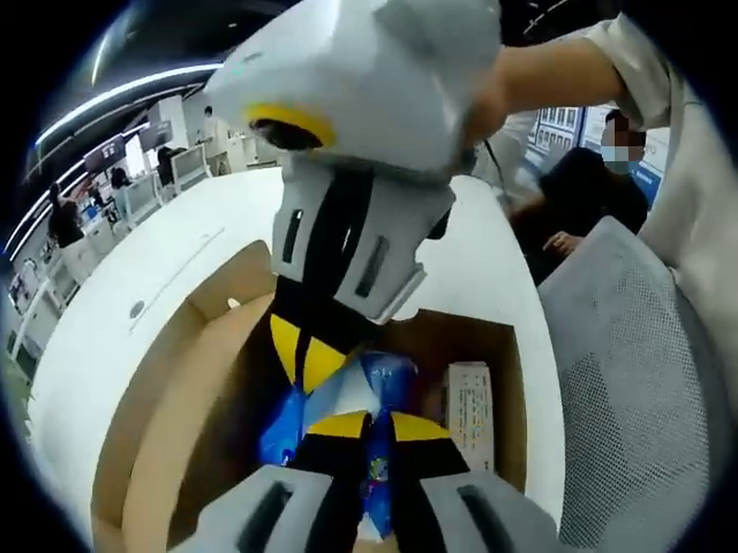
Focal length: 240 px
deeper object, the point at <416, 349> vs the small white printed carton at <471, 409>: point at <416, 349>
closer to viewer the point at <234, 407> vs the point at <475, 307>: point at <234, 407>
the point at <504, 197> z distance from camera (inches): 36.8
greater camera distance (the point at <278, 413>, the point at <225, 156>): point at <225, 156>
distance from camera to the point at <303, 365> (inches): 5.1
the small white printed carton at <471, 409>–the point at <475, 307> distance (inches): 6.4
